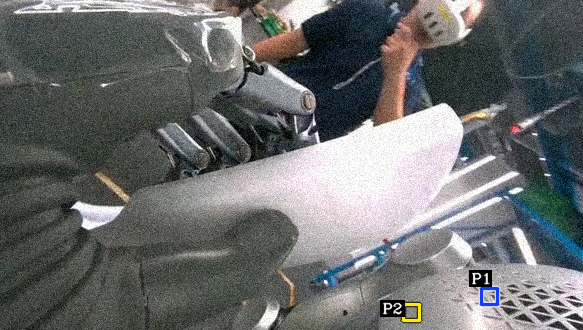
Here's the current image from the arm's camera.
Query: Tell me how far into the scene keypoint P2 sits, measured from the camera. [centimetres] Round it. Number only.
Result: 14
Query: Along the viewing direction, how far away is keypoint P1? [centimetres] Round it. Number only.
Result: 14
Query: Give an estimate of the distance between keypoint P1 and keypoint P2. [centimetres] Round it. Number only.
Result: 4
